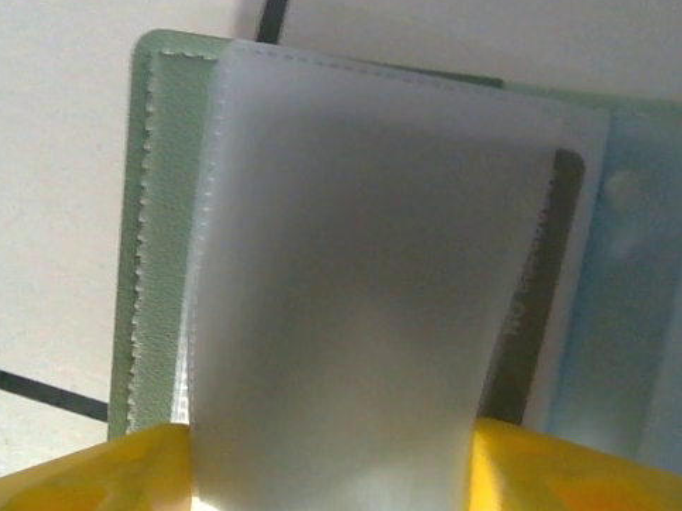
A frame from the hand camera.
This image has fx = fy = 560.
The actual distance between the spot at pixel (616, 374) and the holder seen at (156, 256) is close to 7.9 cm.
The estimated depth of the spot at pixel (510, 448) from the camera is 7.9 cm.
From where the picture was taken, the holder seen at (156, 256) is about 9.1 cm away.
